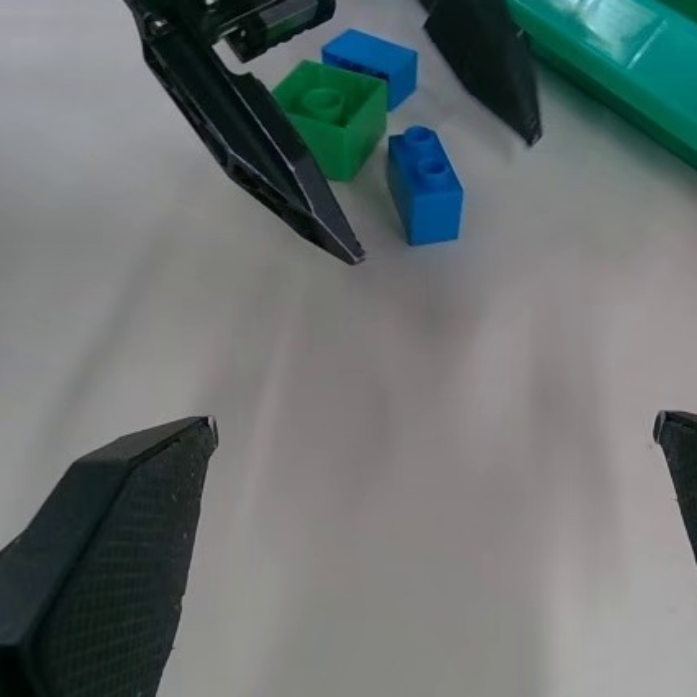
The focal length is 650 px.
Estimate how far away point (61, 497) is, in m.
0.068
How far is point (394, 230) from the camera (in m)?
0.203
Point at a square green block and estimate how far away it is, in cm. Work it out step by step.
Pixel: (332, 113)
Endpoints: (308, 59), (372, 152)
Size in pixels = sqrt((372 - 308)**2 + (152 - 59)**2) = 113 px
True size ~ 3.6 cm
Distance from the camera = focal length * true size / size in pixels = 650 * 3.6 / 113 = 20.7 cm
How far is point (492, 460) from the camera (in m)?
0.162
